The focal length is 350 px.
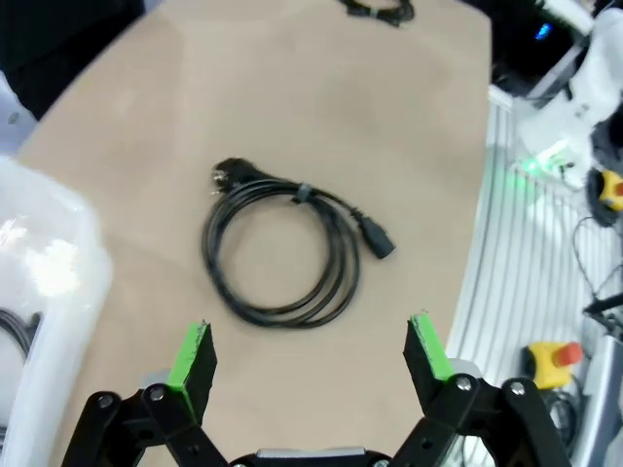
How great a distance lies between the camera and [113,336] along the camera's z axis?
0.303 meters

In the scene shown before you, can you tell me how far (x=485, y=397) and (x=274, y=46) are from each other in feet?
1.724

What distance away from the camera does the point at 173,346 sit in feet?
1.024

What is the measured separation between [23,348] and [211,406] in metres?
0.198

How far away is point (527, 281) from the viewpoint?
574 millimetres

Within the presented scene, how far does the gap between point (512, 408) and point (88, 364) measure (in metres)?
0.356

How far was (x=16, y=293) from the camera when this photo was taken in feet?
0.940

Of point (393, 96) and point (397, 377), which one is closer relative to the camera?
point (397, 377)

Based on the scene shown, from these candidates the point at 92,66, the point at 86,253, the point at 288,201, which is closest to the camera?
the point at 86,253

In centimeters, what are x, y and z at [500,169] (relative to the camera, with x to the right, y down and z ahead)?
(39.6, -14.6, 65.5)

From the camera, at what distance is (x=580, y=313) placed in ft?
1.880

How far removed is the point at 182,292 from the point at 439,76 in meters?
0.502

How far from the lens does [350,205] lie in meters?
0.376

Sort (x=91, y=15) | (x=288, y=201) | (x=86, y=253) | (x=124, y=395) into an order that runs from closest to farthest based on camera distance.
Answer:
(x=86, y=253) < (x=124, y=395) < (x=288, y=201) < (x=91, y=15)

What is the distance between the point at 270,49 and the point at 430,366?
50.1 centimetres

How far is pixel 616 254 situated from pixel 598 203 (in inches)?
5.53

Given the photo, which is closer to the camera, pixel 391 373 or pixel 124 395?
pixel 124 395

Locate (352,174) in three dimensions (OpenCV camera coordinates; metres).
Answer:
(0.049, -0.078, 0.413)

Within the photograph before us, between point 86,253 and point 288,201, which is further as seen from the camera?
point 288,201

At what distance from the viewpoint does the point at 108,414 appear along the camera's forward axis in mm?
80

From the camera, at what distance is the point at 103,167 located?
364 mm

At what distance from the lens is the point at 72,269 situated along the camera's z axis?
0.214 metres

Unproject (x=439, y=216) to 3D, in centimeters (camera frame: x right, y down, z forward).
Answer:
(15.7, -2.9, 41.3)
